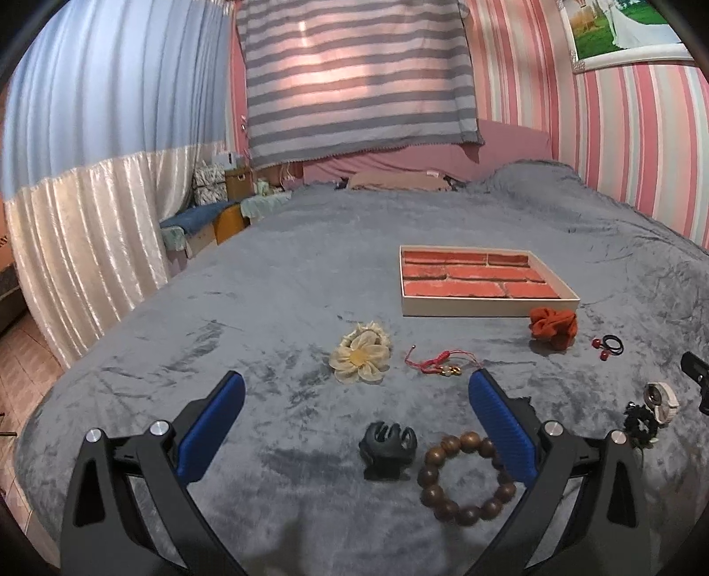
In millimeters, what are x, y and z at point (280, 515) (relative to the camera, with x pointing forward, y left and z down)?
(162, 62, 186)

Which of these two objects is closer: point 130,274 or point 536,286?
point 536,286

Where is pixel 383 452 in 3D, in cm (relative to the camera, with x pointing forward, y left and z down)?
(19.3, -2.2, 13.1)

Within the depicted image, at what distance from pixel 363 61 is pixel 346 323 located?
2004 mm

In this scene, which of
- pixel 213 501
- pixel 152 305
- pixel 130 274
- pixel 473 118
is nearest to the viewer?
pixel 213 501

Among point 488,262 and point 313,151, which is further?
point 313,151

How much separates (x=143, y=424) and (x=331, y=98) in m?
2.102

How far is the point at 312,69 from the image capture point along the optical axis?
1518mm

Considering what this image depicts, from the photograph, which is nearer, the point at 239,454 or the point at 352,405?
the point at 239,454

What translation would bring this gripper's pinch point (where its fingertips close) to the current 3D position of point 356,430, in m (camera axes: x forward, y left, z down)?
(0.116, -0.002, 0.104)

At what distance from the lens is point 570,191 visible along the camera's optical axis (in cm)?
114.3

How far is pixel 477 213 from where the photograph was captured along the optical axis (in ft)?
3.417

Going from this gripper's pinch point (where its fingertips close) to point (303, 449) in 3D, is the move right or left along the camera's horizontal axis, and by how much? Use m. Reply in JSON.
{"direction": "left", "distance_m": 0.049}

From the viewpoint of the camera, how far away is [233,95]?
1.752 m

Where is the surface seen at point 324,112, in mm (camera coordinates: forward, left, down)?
(1680, 226, -1301)

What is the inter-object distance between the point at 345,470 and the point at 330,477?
15 millimetres

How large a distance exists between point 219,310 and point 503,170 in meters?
1.828

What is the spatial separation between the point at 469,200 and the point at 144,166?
1808 millimetres

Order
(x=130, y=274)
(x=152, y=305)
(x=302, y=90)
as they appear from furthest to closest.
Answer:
(x=302, y=90) > (x=130, y=274) > (x=152, y=305)

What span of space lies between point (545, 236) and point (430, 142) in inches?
50.91

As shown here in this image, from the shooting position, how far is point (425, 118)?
1.635m

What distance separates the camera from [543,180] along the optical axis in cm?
130.6

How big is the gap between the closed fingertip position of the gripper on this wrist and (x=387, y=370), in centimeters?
20.2

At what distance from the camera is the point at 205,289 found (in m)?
0.532

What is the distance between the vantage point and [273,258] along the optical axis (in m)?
0.668

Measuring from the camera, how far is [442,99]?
1537 millimetres

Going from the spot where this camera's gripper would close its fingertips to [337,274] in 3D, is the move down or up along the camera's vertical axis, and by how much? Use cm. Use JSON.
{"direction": "up", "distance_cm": 6.8}
